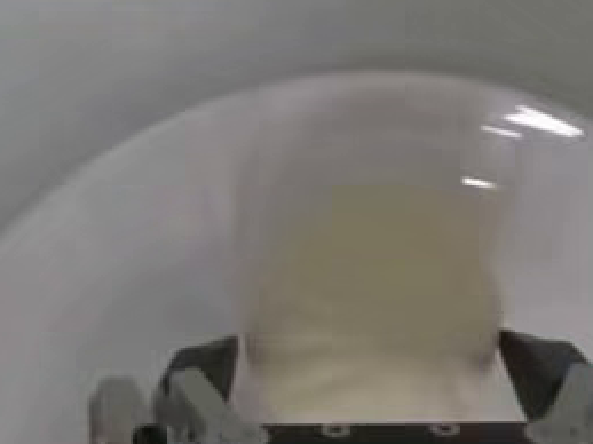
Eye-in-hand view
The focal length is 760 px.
1. Report the depth value at the point at (223,106). [centimeters] No need to be exact.
22 centimetres
2. Tell me how far it is between the point at (69,49) and the point at (223,106). [centimeters] No need to be exact.
6 centimetres
3. Work out how far the point at (60,76) is from the camera's viewpoint. [centimeters] No need to be exact.
24 centimetres
4. is the camera less than 51 centimetres away from the point at (543,179)
yep
5. depth of the point at (30,37)
[centimeters] No need to be exact.
24 centimetres
